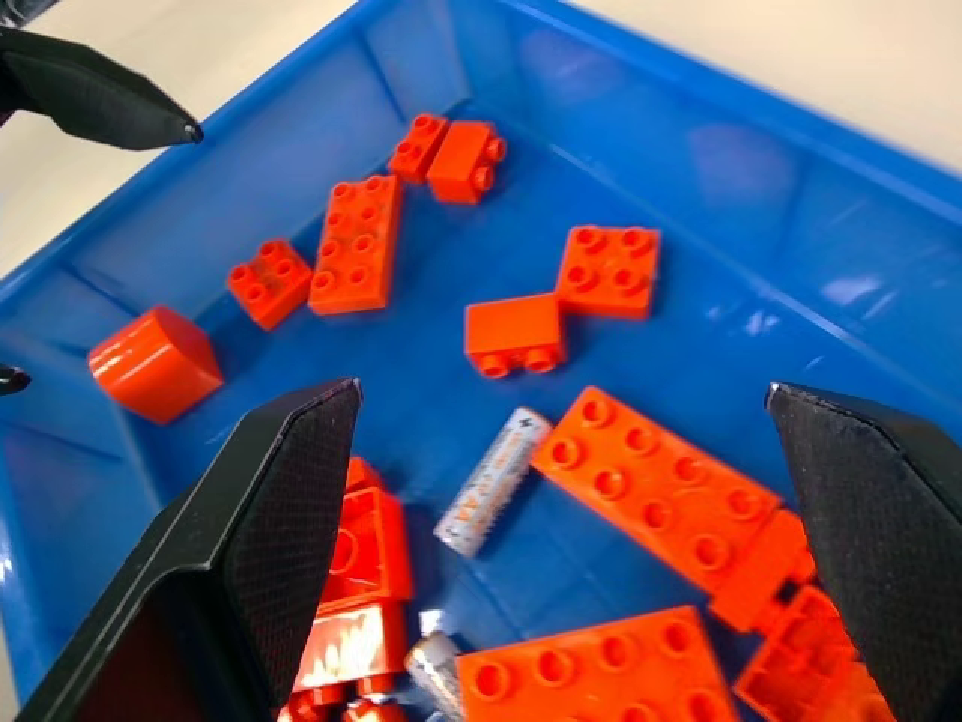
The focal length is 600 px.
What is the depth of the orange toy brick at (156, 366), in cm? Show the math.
Real size ≈ 4.2 cm
Edge pixels: (113, 397), (205, 334)
Size in the image = sqrt((205 - 113)^2 + (397 - 334)^2) = 112 px
Distance = focal length * real size / size in the image = 600 * 4.2 / 112 = 22.5 cm
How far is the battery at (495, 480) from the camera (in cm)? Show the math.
Real size ≈ 4.5 cm
Edge pixels: (451, 548), (539, 415)
Size in the image = sqrt((539 - 451)^2 + (548 - 415)^2) = 159 px
Distance = focal length * real size / size in the image = 600 * 4.5 / 159 = 17.0 cm
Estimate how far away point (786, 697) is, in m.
0.13
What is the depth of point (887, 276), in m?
0.14
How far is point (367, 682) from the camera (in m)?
0.15
